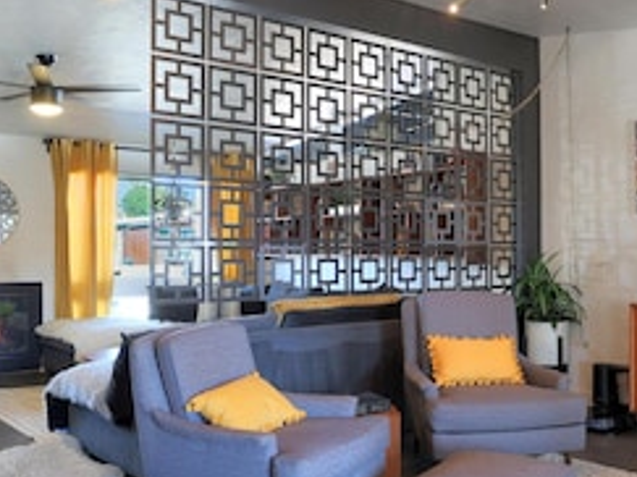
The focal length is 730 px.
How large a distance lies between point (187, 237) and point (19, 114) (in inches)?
160

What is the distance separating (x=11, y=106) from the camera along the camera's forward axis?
706cm

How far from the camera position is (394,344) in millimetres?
4699

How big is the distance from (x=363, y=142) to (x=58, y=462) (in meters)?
2.68

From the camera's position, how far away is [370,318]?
15.2 feet

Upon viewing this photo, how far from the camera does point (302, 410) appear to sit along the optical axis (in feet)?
11.5

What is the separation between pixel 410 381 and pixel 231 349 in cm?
111

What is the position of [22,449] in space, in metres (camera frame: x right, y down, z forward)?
(-1.84, 1.35, 4.78)

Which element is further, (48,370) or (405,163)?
(48,370)

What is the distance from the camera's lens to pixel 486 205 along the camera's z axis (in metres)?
5.27

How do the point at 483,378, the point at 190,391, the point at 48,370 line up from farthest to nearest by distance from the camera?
the point at 48,370 → the point at 483,378 → the point at 190,391

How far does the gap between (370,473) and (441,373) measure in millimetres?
993

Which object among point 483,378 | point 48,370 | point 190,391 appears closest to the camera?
point 190,391

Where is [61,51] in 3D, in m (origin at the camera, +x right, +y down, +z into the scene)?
(-1.79, -1.32, 5.43)

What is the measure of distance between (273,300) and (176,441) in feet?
5.03

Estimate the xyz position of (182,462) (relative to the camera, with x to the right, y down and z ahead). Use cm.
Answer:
(-55, 93, 305)

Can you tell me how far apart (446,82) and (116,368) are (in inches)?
117

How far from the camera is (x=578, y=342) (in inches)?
212

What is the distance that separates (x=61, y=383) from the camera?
182 inches

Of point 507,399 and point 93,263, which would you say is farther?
point 93,263

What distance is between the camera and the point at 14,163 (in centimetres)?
854

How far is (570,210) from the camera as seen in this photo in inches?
215
